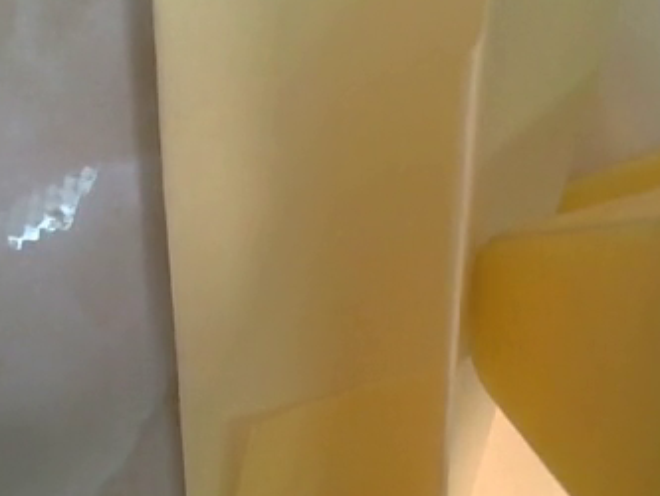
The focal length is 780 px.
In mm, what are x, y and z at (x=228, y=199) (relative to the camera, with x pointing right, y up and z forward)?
(-10, 5, 81)

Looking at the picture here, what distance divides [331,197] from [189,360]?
2.4 centimetres

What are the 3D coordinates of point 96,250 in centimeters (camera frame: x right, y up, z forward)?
(-2.1, 0.0, 7.6)

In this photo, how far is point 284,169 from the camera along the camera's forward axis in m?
0.09

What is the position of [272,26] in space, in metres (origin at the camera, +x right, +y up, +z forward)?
(-0.006, 0.023, 0.085)

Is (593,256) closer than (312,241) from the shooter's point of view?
Yes

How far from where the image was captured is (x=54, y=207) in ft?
0.24

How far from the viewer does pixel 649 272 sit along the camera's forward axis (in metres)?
0.06

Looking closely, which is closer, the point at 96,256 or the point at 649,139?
the point at 96,256

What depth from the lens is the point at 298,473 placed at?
0.275 feet

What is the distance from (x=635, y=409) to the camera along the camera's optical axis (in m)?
0.06

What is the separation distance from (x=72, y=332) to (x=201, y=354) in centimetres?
1.2

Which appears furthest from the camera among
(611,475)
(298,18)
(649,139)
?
(649,139)

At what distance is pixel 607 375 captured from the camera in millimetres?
62

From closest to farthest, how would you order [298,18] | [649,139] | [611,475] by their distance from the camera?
[611,475], [298,18], [649,139]

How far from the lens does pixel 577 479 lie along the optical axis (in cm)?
6.7

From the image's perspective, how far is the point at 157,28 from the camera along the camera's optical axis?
7.9cm

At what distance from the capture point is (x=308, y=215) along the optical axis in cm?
8.6

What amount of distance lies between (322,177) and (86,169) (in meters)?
0.03

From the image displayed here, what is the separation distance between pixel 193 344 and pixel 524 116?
5.5 cm

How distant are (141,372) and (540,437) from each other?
0.04 meters

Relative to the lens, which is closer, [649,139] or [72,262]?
[72,262]

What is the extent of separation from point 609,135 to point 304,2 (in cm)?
5.6
